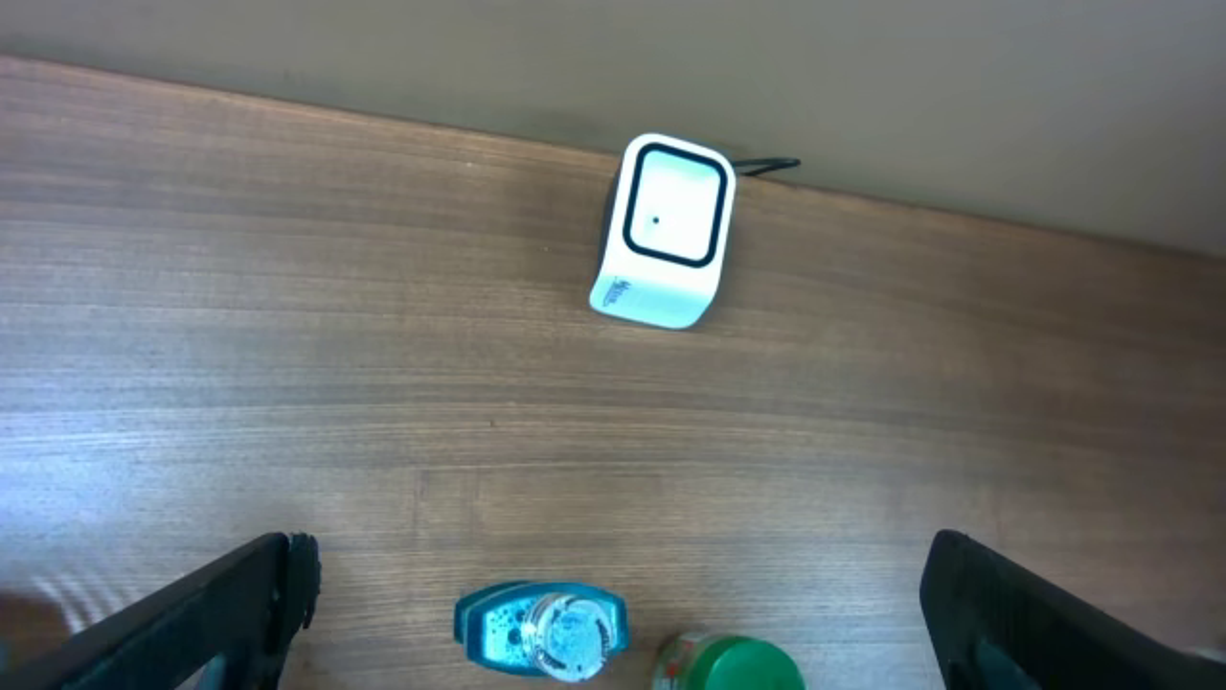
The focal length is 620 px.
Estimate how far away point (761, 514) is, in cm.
47.4
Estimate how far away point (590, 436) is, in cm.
45.8
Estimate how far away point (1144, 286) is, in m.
0.711
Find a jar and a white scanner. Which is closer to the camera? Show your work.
Jar: at (703, 650), depth: about 36.1 cm
White scanner: at (671, 211), depth: about 45.8 cm
Depths: 36.1 < 45.8
Closer to the camera: jar
